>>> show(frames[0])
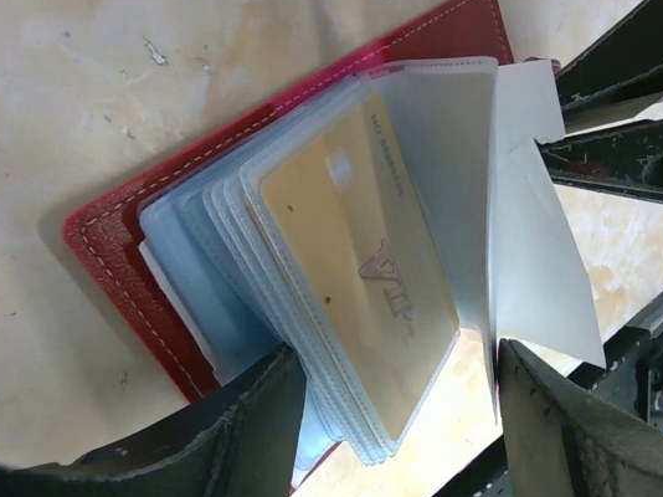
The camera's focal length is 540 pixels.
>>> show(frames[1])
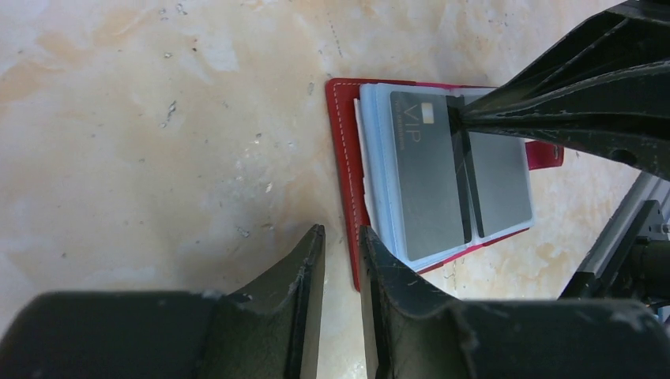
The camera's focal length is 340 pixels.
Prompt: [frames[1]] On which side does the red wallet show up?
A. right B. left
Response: A. right

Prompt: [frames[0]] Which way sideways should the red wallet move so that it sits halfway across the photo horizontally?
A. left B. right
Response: A. left

